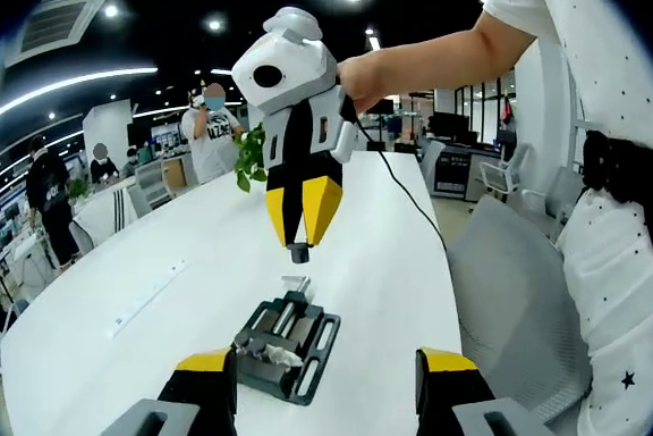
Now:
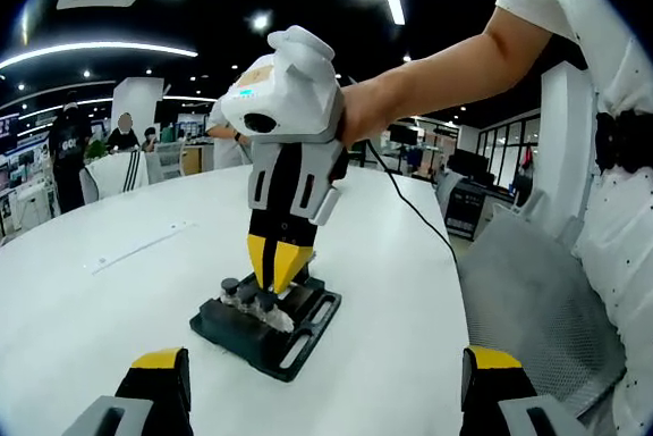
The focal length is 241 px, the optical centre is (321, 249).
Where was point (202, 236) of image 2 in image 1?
[203, 273]
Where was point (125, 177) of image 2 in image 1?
[114, 219]
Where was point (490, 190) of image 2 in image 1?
[475, 148]
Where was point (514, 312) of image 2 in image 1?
[501, 308]
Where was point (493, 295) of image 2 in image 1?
[482, 290]
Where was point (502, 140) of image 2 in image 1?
[479, 94]
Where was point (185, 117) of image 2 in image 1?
[158, 130]
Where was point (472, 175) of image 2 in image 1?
[454, 135]
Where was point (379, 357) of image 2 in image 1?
[379, 370]
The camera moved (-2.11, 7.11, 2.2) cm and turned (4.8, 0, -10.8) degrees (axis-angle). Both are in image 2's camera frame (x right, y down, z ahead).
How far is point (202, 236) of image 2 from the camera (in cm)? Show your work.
In image 1: (203, 273)
Lens distortion: too large to triangulate
Depth by eye ≈ 46.0 cm
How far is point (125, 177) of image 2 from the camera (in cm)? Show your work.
In image 1: (114, 219)
Lens distortion: too large to triangulate
Depth by eye ≈ 76.9 cm
